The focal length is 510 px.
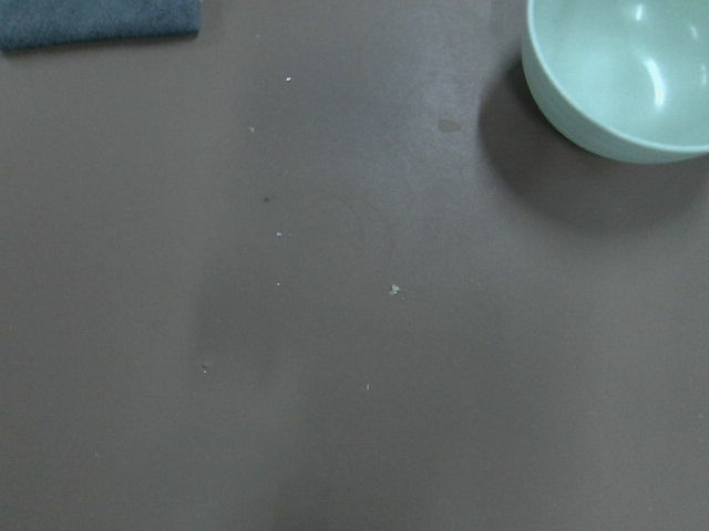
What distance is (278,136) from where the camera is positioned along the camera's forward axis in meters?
0.292

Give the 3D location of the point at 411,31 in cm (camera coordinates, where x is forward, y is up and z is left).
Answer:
(30.8, 14.0, -3.3)

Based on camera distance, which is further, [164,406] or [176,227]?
[176,227]

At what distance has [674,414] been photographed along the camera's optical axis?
264 millimetres

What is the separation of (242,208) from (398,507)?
0.174 metres

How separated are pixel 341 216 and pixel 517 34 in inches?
6.15

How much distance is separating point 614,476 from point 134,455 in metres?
0.240

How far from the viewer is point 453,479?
0.834 ft

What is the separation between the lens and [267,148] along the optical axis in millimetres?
290

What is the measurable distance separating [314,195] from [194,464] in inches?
5.98

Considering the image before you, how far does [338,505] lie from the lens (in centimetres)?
25.0

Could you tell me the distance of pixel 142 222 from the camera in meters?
0.279

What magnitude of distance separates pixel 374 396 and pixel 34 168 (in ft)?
0.739

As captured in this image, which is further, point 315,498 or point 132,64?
point 132,64

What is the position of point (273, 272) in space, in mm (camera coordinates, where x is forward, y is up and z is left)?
(275, -5, 44)

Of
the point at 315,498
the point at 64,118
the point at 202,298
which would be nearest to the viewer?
the point at 315,498

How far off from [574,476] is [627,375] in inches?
2.33

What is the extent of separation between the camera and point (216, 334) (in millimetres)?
267

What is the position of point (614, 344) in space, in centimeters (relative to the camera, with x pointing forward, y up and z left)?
(27.1, -4.3, -13.7)

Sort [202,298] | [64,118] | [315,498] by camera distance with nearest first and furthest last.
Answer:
[315,498], [202,298], [64,118]

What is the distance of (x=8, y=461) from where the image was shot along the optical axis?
0.251 meters

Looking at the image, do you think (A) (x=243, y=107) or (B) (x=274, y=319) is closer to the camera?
(B) (x=274, y=319)

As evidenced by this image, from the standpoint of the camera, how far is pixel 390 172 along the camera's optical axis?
11.37 inches
